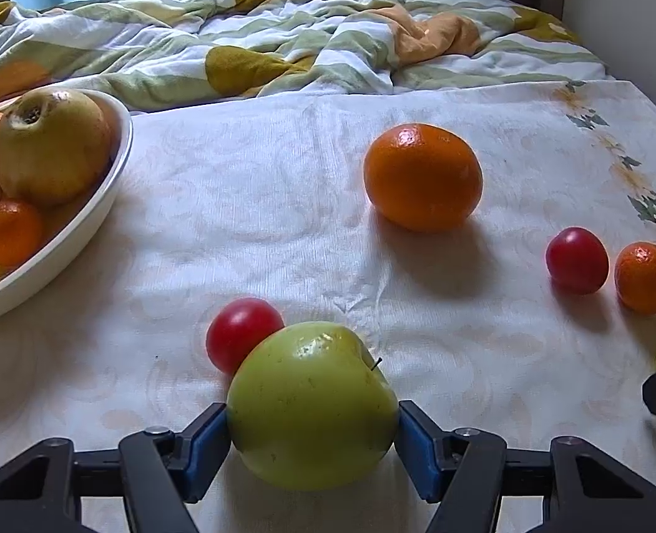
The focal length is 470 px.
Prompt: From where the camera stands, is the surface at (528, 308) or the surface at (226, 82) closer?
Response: The surface at (528, 308)

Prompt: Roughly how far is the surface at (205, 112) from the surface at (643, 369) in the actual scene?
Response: 30.2 centimetres

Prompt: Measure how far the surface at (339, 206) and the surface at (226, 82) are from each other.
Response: 48.7 centimetres

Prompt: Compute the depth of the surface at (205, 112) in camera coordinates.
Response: 30.0 centimetres

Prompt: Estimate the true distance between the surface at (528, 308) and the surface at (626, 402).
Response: 6.4 centimetres

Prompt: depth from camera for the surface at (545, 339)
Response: 18.7 centimetres

